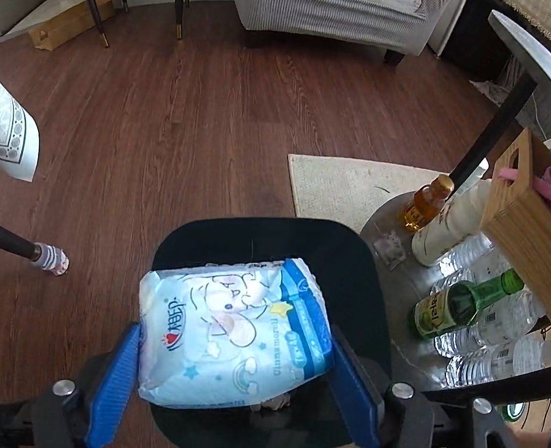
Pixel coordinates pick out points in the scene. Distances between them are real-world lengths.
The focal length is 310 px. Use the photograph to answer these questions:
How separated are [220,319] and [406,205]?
475 mm

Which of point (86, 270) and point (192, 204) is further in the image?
point (192, 204)

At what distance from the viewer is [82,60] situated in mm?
857

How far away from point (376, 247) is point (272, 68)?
27.79 inches

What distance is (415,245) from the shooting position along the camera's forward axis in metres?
0.478

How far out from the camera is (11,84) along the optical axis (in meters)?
0.778

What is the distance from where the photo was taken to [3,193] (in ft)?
1.829

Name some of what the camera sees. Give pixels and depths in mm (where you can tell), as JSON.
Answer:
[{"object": "open black bin", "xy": [263, 230], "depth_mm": 315}, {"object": "wooden caddy", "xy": [540, 238]}]

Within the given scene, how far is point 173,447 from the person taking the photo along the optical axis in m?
0.392

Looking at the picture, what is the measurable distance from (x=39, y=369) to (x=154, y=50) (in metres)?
1.043

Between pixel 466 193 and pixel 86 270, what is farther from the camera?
pixel 86 270

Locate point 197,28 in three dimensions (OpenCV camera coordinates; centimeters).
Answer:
(-27.9, -79.3, 101.1)

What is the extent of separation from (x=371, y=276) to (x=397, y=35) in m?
0.972

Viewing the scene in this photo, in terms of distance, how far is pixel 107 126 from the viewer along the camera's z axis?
0.697m

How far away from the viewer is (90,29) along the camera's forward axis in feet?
3.250

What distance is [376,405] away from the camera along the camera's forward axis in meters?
0.068

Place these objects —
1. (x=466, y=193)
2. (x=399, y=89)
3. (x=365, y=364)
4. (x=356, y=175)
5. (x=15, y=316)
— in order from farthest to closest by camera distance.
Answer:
(x=399, y=89), (x=356, y=175), (x=15, y=316), (x=466, y=193), (x=365, y=364)

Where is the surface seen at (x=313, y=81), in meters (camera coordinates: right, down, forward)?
(0.134, -0.459, 0.901)
